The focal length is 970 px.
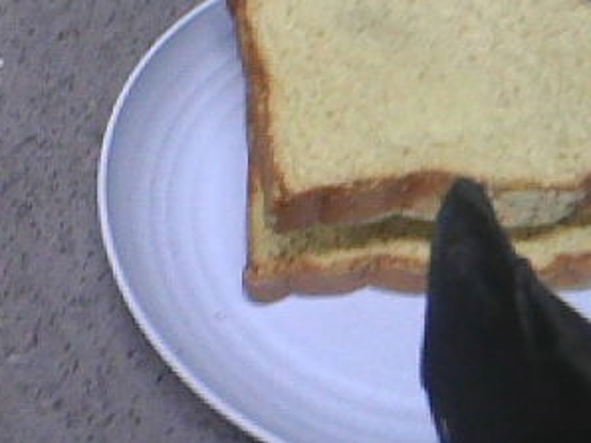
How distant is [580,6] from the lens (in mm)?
364

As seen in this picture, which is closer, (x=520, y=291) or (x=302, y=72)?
(x=520, y=291)

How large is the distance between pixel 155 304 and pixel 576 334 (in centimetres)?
23.9

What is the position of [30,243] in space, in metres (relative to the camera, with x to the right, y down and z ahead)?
(-0.098, 0.008, 0.357)

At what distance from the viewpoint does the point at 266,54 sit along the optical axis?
12.84 inches

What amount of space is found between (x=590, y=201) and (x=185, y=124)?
14.7 cm

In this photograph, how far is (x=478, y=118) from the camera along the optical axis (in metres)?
0.319

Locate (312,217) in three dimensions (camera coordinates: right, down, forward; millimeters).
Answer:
(5, -1, 298)

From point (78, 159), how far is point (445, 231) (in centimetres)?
28.4

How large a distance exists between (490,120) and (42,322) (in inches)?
6.55

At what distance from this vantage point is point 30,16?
0.419 meters

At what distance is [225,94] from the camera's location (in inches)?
15.01

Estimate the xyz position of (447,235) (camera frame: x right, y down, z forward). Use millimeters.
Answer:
(17, 1, 114)

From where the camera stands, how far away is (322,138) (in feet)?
0.997

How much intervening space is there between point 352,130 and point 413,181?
2.5 centimetres

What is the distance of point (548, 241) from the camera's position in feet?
1.099

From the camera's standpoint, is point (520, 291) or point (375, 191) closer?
point (520, 291)

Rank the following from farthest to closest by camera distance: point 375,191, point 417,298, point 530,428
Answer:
point 417,298 > point 375,191 > point 530,428

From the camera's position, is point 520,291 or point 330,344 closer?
point 520,291

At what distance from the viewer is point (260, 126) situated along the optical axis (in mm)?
307

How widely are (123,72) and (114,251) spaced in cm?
11.3

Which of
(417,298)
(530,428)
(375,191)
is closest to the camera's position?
(530,428)

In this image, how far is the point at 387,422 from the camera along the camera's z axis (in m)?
0.321
